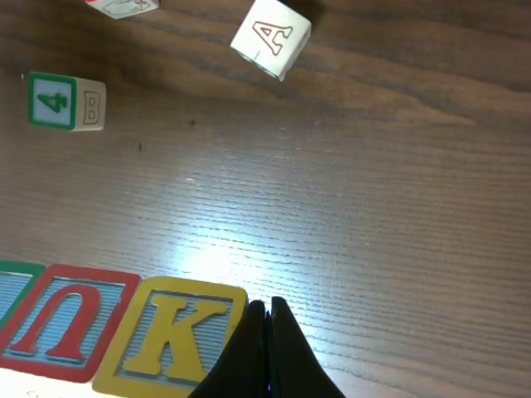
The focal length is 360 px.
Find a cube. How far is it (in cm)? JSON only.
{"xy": [65, 97], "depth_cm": 19.6}
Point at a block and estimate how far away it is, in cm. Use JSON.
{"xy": [269, 42], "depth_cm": 17.7}
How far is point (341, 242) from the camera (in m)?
0.22
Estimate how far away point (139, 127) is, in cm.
22.5
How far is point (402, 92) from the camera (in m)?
0.20
